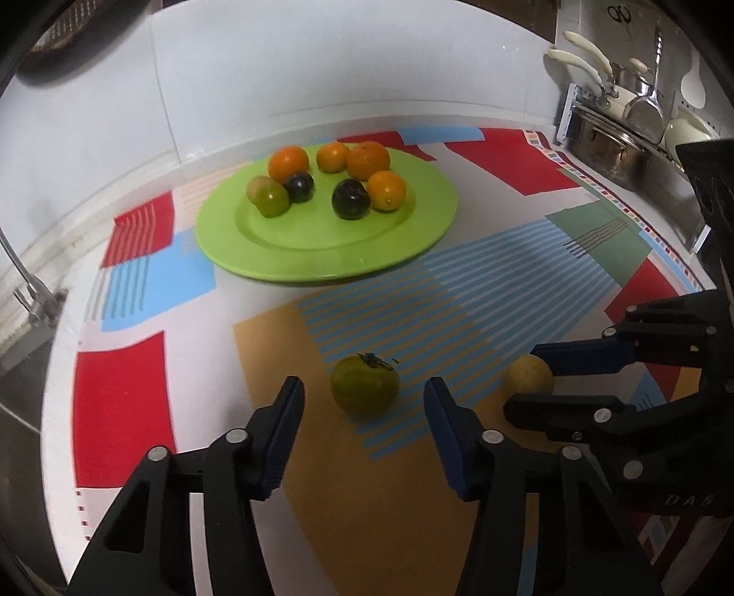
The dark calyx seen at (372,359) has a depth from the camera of 118 millimetres.
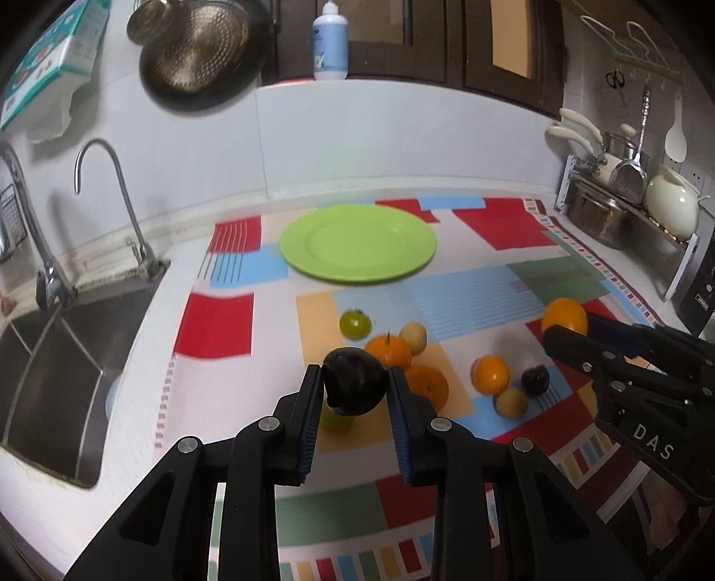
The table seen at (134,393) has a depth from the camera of 198 millimetres.
